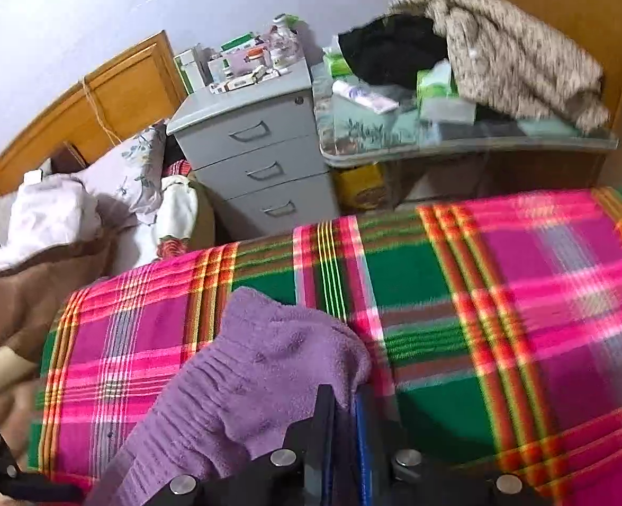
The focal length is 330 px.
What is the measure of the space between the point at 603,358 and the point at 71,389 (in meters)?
0.320

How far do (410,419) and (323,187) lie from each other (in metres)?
0.932

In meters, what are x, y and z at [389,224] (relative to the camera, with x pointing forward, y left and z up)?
(0.185, -0.045, 0.017)

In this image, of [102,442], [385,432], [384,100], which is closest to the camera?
[385,432]

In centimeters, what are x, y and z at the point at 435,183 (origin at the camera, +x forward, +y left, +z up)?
(114.8, -46.1, 27.5)

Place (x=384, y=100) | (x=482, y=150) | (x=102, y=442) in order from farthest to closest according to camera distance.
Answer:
(x=384, y=100) → (x=482, y=150) → (x=102, y=442)

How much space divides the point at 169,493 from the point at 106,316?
0.187 metres

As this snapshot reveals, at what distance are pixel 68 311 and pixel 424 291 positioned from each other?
277mm

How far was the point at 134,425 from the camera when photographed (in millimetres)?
141

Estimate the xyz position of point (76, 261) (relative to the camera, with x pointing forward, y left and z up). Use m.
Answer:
(0.614, 0.547, 0.008)

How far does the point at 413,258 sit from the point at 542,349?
3.21 inches

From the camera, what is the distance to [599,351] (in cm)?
10.4

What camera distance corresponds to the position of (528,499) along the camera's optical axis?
0.043 meters

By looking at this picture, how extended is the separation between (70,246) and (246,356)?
705mm

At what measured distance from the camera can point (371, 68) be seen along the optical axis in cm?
61.2

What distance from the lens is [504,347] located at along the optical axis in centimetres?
12.2

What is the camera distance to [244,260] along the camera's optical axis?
196mm

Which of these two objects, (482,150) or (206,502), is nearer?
(206,502)

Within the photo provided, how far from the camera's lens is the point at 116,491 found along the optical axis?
10.9 centimetres

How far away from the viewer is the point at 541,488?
0.253 ft

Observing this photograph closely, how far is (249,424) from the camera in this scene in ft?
0.384

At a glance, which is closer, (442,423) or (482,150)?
(442,423)

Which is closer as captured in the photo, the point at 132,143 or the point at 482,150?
the point at 482,150
